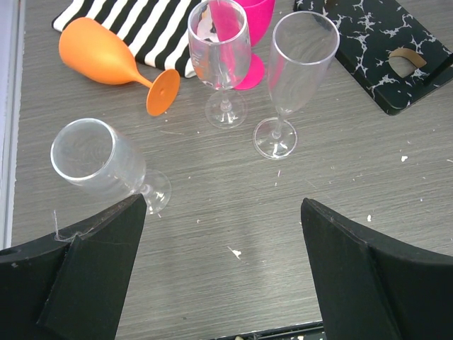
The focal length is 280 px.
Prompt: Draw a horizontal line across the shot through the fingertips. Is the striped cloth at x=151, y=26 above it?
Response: yes

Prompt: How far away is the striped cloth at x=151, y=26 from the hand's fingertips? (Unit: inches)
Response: 18 inches

